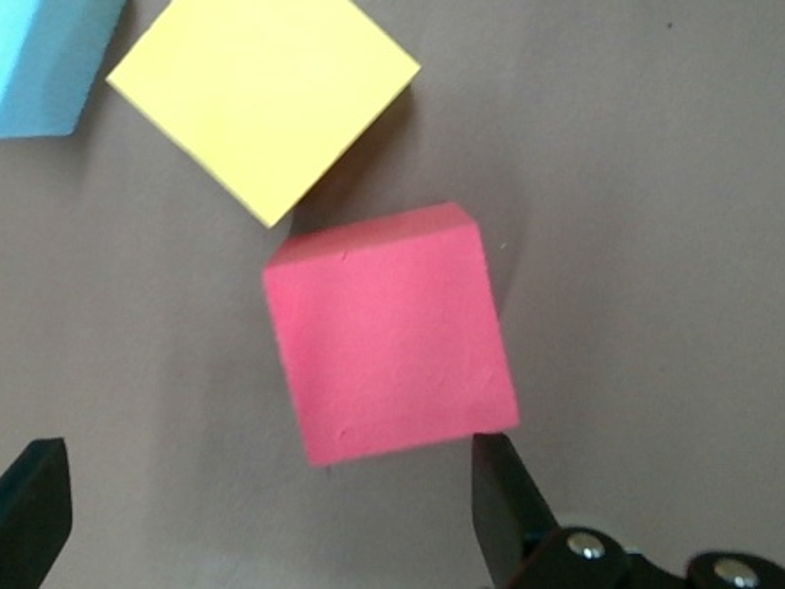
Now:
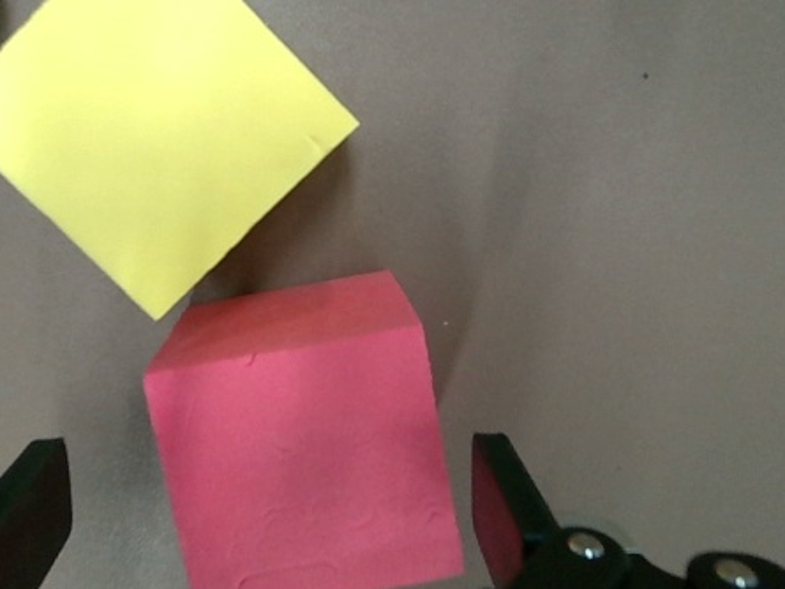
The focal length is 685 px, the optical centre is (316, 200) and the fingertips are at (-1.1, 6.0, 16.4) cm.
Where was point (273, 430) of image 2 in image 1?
[363, 311]
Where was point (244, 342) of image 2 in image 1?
[338, 247]
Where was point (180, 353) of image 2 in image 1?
[288, 257]
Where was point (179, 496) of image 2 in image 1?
[290, 364]
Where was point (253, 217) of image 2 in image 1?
[343, 143]
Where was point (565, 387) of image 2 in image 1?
[610, 297]
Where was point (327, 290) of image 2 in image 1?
[401, 216]
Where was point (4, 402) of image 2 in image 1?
[144, 319]
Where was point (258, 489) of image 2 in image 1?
[352, 358]
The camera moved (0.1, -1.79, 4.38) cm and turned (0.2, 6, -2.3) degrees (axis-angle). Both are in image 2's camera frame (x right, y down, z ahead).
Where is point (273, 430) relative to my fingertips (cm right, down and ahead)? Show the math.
In image 1: (363, 311)
Lens distortion: small
Corrected for the turn = (363, 311) rotated by (-0.2, -6, 2.3) degrees = (287, 314)
Shift in y = 314 − 430 = -116 px
Pixels from centre = 314 − 200 = 114 px
Depth = (focal length × move down − pixels from centre × move ahead) ÷ shift = (685 × (-1.79) − 114 × 4.38) ÷ (-116) = (-1226.15 − 499.32) ÷ (-116) = -1725.47 ÷ (-116) = 14.9 cm
Right of the camera = (x − centre x) × depth ÷ focal length = (273 − 316) × 14.9 ÷ 685 = -0.9 cm
Down from the camera = (y − centre y) × depth ÷ focal length = (430 − 200) × 14.9 ÷ 685 = 5.0 cm
From the fingertips = (right, down, depth) − fingertips = (-0.9, 5.0, 14.9) − (-1.1, 6.0, 16.4) = (0.2, -1.0, -1.5) cm
Between the fingers? maybe
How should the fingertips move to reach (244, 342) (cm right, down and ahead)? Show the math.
In image 1: (338, 247)
Lens distortion: small
Corrected for the turn = (338, 247) rotated by (-0.2, -6, 2.3) degrees = (264, 249)
Shift in y = 249 − 342 = -93 px
Pixels from centre = 249 − 200 = 49 px
Depth = (focal length × move down − pixels from centre × move ahead) ÷ shift = (685 × (-1.79) − 49 × 4.38) ÷ (-93) = (-1226.15 − 214.62) ÷ (-93) = -1440.77 ÷ (-93) = 15.5 cm
Right of the camera = (x − centre x) × depth ÷ focal length = (244 − 316) × 15.5 ÷ 685 = -1.6 cm
Down from the camera = (y − centre y) × depth ÷ focal length = (342 − 200) × 15.5 ÷ 685 = 3.2 cm
From the fingertips = (right, down, depth) − fingertips = (-1.6, 3.2, 15.5) − (-1.1, 6.0, 16.4) = (-0.5, -2.8, -0.9) cm
Between the fingers? no
